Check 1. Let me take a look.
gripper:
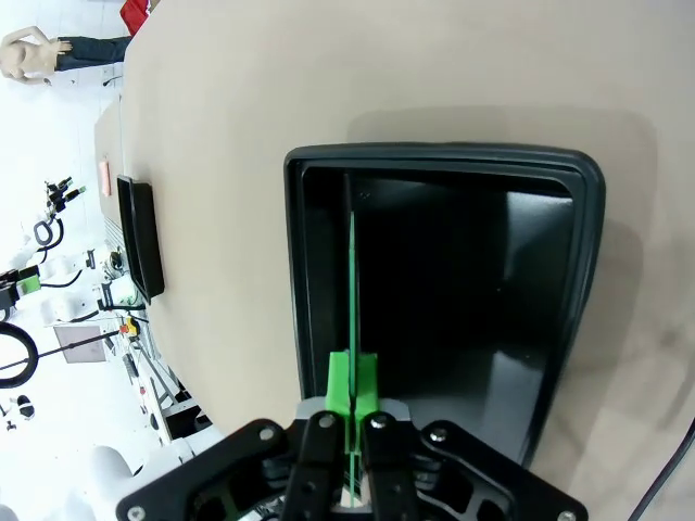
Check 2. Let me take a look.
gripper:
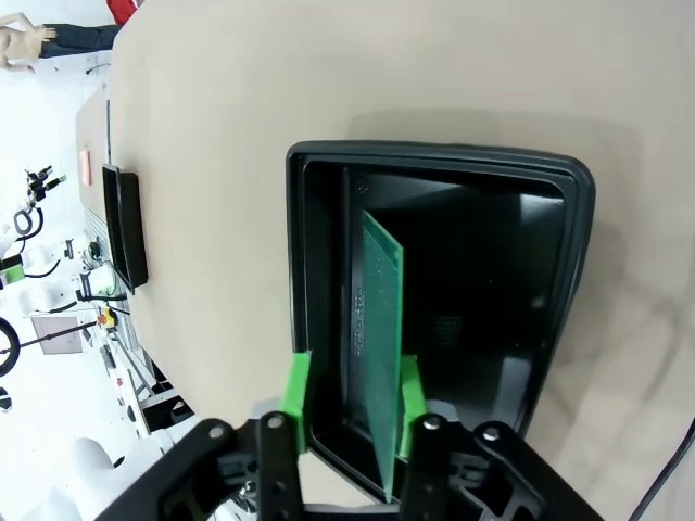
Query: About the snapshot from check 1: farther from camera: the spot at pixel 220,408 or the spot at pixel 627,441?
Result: The spot at pixel 220,408
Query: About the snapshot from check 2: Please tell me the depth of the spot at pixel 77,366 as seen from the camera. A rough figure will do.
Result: 2662 millimetres
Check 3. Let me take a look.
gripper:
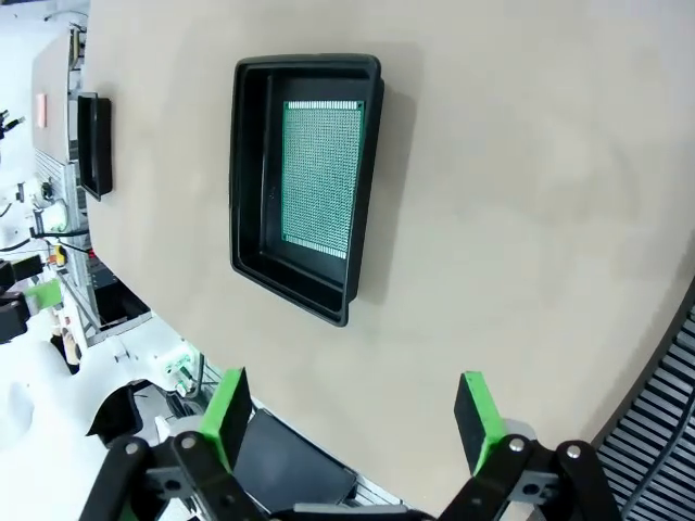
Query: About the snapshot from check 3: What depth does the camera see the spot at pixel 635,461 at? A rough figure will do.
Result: 180 millimetres
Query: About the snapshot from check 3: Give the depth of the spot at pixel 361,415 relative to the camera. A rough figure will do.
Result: 348 millimetres
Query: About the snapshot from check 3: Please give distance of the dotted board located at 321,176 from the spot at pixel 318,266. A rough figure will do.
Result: 75 millimetres
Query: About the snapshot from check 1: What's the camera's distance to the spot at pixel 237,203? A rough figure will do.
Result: 291 millimetres
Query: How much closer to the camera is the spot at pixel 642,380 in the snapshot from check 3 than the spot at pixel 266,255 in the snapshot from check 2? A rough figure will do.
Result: 93 millimetres
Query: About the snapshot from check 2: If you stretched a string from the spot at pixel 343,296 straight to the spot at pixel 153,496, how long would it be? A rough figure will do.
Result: 158 millimetres
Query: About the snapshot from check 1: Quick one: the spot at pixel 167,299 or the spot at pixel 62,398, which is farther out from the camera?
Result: The spot at pixel 62,398
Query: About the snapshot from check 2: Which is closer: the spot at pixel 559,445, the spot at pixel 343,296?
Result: The spot at pixel 559,445
